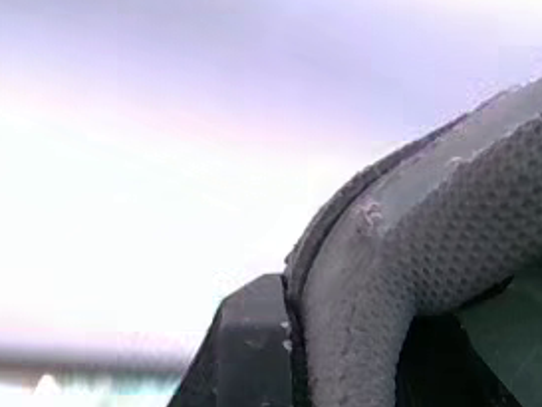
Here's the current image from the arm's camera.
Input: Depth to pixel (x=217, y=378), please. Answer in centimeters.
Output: 6.9
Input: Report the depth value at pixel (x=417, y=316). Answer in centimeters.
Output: 7.4
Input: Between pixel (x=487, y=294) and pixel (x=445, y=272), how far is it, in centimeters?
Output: 1.4
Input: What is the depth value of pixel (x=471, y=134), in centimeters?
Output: 7.2
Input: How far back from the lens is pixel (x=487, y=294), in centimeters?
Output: 8.1
